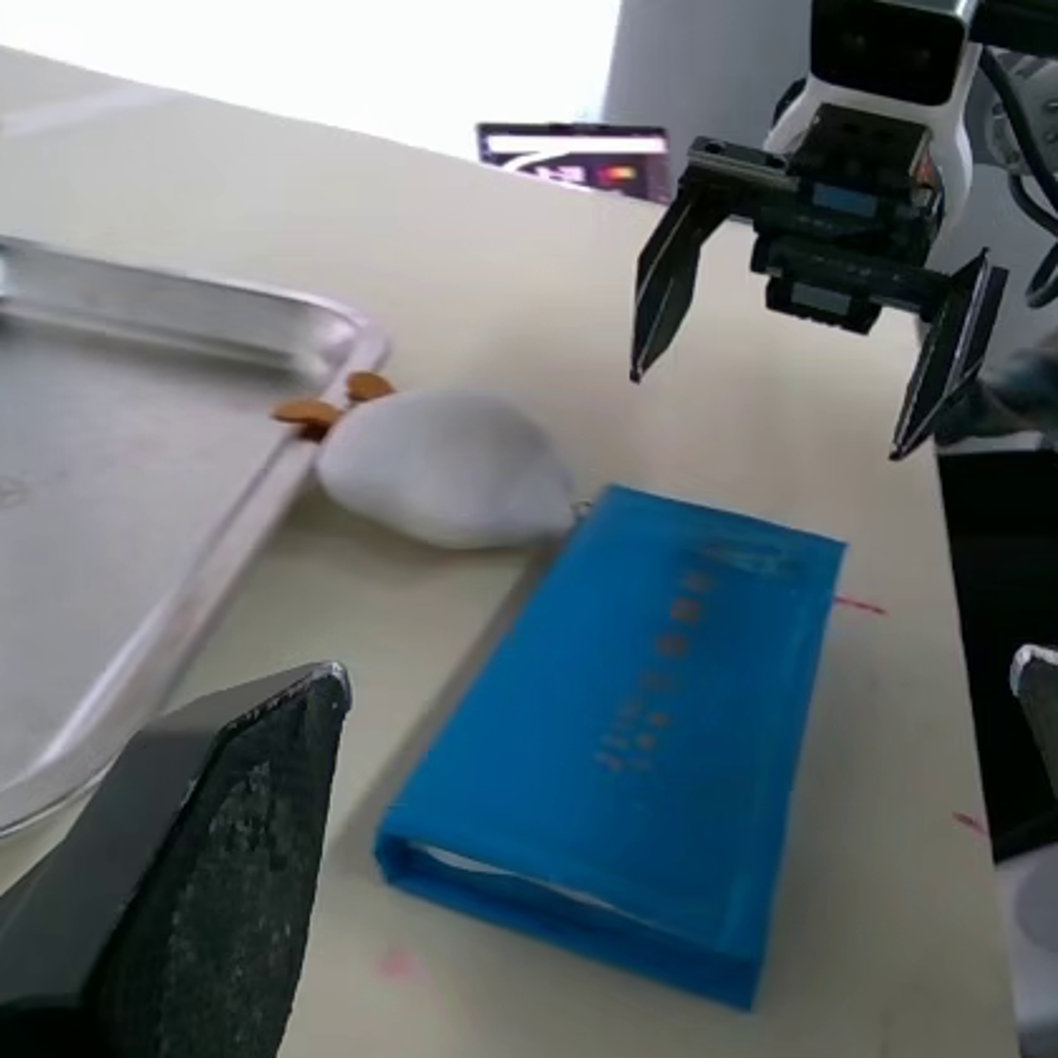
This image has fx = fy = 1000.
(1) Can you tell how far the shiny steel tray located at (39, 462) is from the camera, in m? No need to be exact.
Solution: 0.33 metres.
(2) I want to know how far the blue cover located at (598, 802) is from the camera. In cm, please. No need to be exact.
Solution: 22 centimetres.
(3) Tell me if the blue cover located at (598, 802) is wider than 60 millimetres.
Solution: Yep.
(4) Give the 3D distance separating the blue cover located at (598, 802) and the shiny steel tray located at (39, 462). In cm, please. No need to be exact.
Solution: 24 centimetres.
